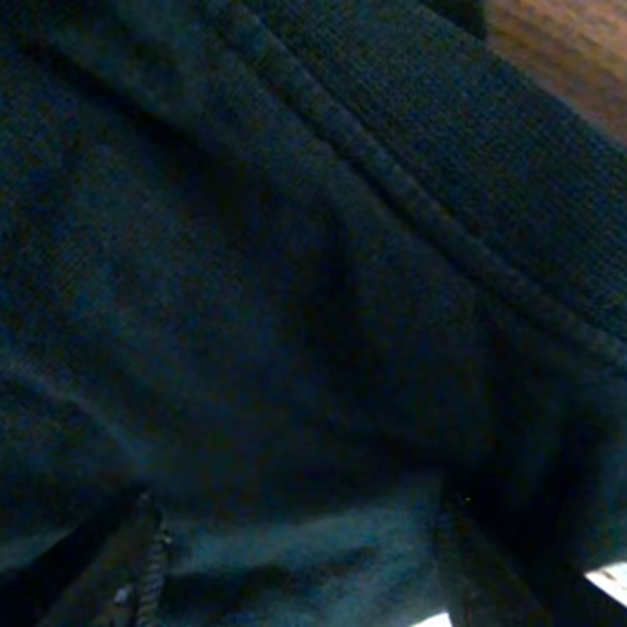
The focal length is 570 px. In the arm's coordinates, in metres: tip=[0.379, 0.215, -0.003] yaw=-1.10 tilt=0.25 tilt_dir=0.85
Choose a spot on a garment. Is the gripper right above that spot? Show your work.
Garment: at (213, 251)
Going straight down, the gripper lands at: (299, 514)
Offset right in the picture ≈ -0.014 m
Offset up in the picture ≈ 0.044 m
Picture right, in the arm's axes = (cos(yaw), sin(yaw)) = (cos(-1.10), sin(-1.10)) = (0.454, -0.891)
Picture up, in the arm's axes = (-sin(yaw), cos(yaw)) = (0.891, 0.454)
Move = offset right × picture right + offset up × picture up = -0.014 × (0.454, -0.891) + 0.044 × (0.891, 0.454) = (0.033, 0.032) m
Target = tip + move = (0.379, 0.215) + (0.033, 0.032) = (0.412, 0.247) m
Length of the move = √(0.033² + 0.032²) = 0.046 m
Lined up (within 0.02 m)? 0.046 ≥ 0.02, so no
